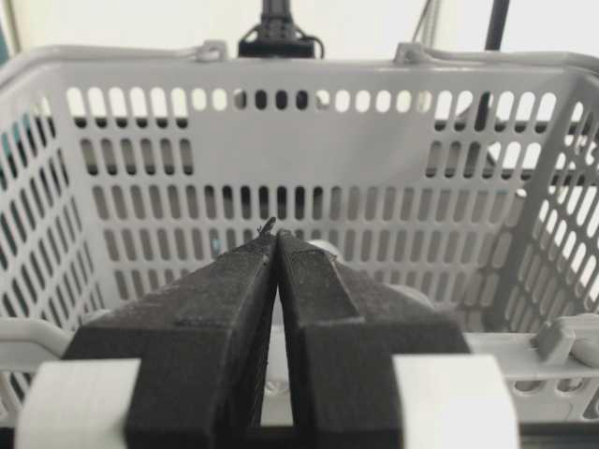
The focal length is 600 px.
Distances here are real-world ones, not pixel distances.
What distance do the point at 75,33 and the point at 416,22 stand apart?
55.6 cm

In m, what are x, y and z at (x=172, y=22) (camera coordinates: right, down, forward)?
(-0.187, -0.319, 0.958)

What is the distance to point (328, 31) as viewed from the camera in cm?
95.9

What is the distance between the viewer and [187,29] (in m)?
0.962

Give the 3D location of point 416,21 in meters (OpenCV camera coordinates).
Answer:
(0.204, -0.320, 0.952)

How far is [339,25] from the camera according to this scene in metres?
0.955

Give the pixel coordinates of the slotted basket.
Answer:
(393,206)

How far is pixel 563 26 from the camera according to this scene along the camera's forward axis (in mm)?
1003

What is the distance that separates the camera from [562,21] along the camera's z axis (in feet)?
3.277

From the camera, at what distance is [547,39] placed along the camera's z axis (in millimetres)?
1014

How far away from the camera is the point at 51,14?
0.960 metres

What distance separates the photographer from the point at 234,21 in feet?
3.136
